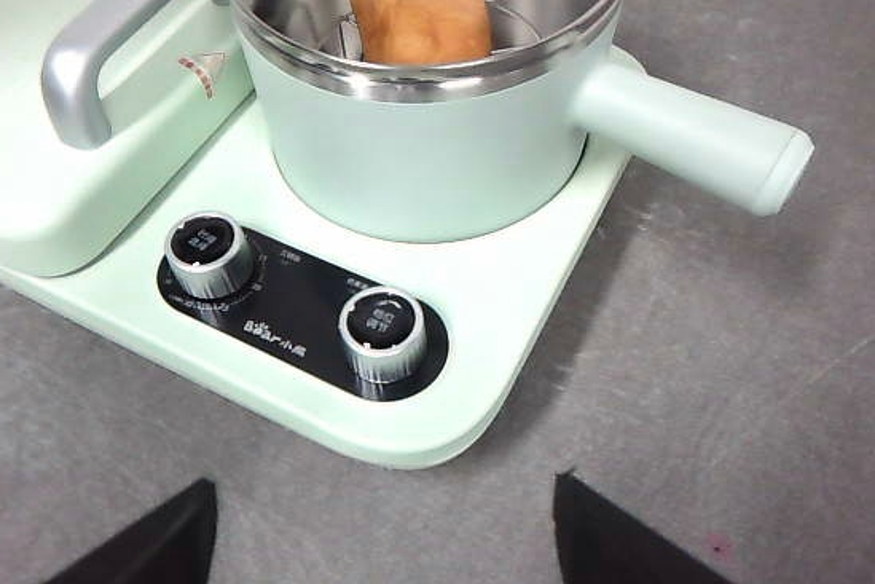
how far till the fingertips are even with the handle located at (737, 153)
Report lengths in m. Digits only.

0.152

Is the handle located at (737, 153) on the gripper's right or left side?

right

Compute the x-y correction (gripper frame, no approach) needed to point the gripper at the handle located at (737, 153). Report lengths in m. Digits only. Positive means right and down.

0.123, -0.038

